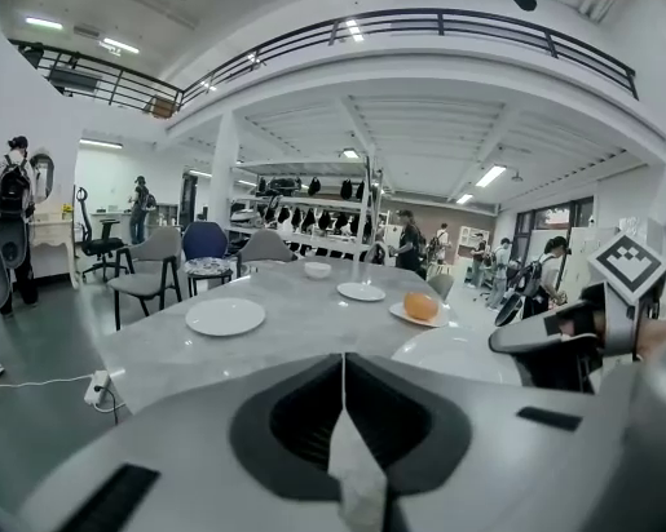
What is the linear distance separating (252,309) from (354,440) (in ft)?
1.05

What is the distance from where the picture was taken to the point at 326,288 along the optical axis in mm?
633

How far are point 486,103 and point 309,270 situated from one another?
2.64m

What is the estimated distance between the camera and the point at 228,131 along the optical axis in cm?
214.8

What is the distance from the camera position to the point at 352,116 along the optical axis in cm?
222.8

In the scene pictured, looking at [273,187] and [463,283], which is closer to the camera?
[273,187]

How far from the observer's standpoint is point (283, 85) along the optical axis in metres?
1.72

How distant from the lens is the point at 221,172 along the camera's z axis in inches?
88.82

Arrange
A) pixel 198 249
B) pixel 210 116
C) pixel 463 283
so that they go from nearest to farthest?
1. pixel 198 249
2. pixel 210 116
3. pixel 463 283

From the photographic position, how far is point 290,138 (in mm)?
3575

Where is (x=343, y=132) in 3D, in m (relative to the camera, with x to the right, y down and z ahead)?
(0.166, -2.369, 3.031)

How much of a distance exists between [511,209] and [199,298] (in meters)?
5.78

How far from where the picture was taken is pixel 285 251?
1.76m

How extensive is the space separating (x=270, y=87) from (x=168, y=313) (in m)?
2.70

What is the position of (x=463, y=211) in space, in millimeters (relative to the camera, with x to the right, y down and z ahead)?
(3157, -1330, 4070)

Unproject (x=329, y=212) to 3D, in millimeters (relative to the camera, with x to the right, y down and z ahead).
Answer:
(-54, -710, 2519)

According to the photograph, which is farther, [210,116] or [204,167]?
[204,167]

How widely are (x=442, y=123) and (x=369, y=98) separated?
3.551ft

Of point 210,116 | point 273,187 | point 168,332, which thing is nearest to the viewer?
point 168,332

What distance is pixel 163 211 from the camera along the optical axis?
405.6cm

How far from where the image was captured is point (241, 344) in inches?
11.54

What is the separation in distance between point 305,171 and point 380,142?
6.080 feet

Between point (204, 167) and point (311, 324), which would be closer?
point (311, 324)
